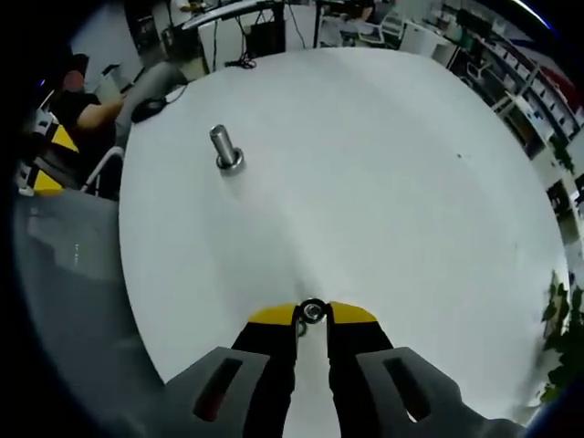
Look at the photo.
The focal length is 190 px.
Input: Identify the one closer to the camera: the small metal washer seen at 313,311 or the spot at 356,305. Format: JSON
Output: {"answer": "small metal washer seen at 313,311"}
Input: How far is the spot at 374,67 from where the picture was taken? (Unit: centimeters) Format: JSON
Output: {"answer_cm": 36.9}
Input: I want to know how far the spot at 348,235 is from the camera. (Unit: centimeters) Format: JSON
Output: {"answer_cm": 20.2}
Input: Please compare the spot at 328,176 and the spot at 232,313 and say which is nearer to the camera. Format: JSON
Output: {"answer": "spot at 232,313"}
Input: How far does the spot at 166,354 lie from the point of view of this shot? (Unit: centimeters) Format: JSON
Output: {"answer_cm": 13.9}
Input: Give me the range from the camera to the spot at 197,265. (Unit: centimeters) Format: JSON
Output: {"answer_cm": 18.4}
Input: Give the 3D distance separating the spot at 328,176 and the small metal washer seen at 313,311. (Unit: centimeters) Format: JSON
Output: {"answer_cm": 16.0}
